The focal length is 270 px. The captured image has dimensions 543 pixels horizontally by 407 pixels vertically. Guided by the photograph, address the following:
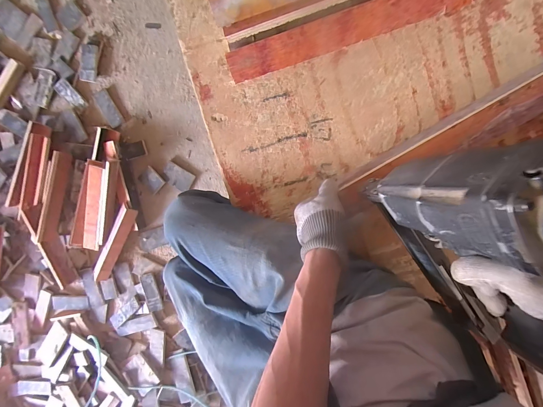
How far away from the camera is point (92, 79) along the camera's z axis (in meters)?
1.07

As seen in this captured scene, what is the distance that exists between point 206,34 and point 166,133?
0.74 metres

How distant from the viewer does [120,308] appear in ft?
4.07

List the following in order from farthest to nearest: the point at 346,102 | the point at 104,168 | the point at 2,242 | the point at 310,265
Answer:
the point at 2,242
the point at 104,168
the point at 346,102
the point at 310,265

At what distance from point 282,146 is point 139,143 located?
0.88 m

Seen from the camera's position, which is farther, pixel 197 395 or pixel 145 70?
pixel 197 395

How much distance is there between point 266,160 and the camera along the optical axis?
47.9 centimetres

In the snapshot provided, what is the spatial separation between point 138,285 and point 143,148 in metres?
0.60

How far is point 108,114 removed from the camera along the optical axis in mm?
1100

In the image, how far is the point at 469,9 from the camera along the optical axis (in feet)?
1.34

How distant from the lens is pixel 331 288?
13.09 inches

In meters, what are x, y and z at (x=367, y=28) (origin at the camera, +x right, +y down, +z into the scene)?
(0.145, -0.265, 0.409)

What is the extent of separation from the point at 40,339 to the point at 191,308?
4.197 ft

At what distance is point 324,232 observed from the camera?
0.35m

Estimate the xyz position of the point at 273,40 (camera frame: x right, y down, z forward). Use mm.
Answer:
(3, -250, 415)

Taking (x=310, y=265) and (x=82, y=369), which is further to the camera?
(x=82, y=369)

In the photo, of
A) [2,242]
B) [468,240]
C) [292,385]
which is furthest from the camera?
[2,242]

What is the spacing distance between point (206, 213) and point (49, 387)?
147.6 cm

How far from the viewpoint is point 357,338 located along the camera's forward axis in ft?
1.12

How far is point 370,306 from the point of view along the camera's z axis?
14.81 inches

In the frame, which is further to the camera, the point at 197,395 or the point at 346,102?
the point at 197,395

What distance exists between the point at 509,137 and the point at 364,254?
0.30 meters

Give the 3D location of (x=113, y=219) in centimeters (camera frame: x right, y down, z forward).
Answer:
(-66.5, 6.8, 113.8)
